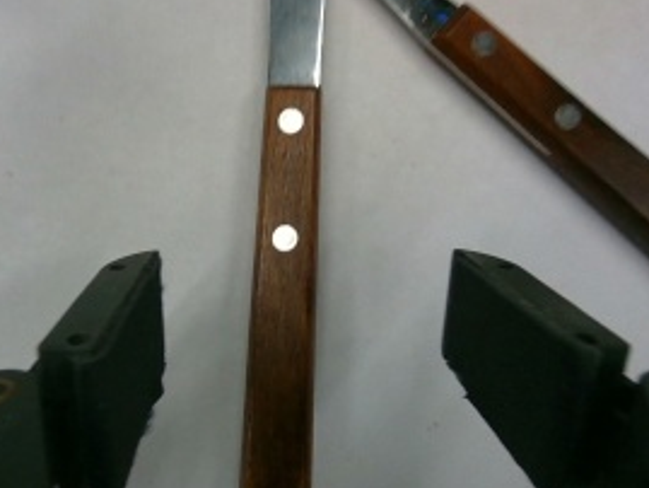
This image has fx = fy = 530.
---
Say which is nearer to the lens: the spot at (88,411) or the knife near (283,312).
the spot at (88,411)
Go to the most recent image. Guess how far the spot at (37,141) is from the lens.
123 mm
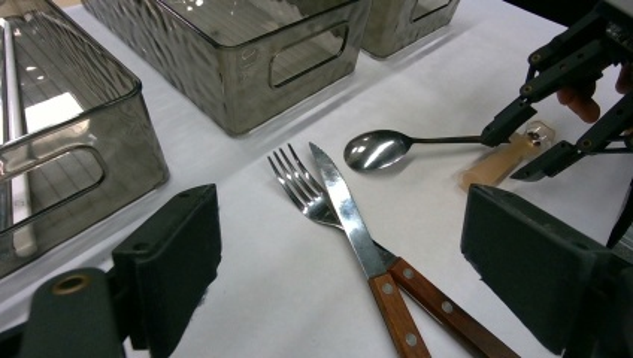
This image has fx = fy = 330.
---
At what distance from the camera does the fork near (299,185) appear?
226 mm
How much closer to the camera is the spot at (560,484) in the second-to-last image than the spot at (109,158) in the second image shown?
97 mm
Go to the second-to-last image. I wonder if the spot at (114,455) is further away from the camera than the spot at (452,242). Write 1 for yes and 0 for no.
0
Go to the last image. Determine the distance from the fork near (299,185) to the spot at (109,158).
113 mm
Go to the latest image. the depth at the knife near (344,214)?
211 mm
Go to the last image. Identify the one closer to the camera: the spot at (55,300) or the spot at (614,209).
the spot at (55,300)
